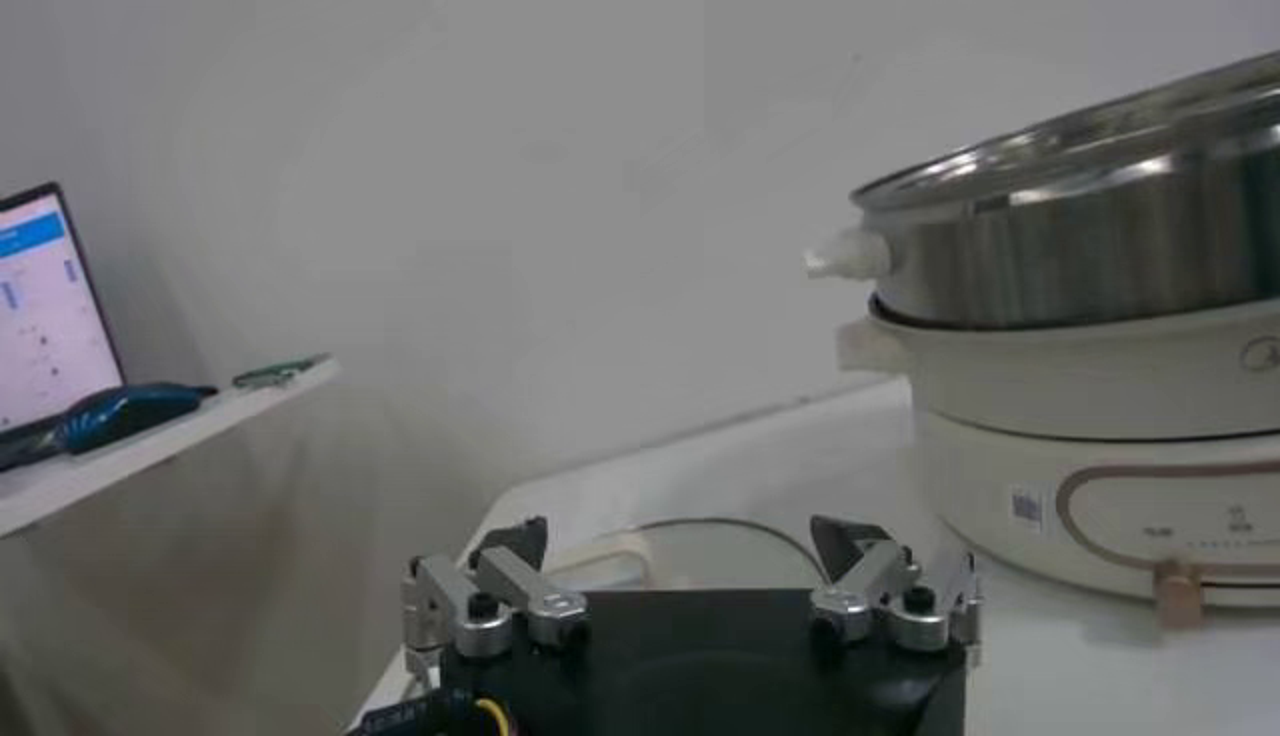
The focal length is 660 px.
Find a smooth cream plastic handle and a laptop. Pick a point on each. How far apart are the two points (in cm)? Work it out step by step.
Smooth cream plastic handle: pixel (855, 257), depth ≈ 37.0 cm
Laptop: pixel (61, 365), depth ≈ 71.1 cm
Offset in the image plane ≈ 76.0 cm
Depth offset = 71.1 − 37.0 = 34.1 cm
Distance = √(offset in the image plane² + depth offset²) = √(76.0² + 34.1²) = 83.3 cm
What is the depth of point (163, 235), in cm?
74.5
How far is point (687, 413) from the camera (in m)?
0.748
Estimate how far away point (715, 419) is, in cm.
74.7
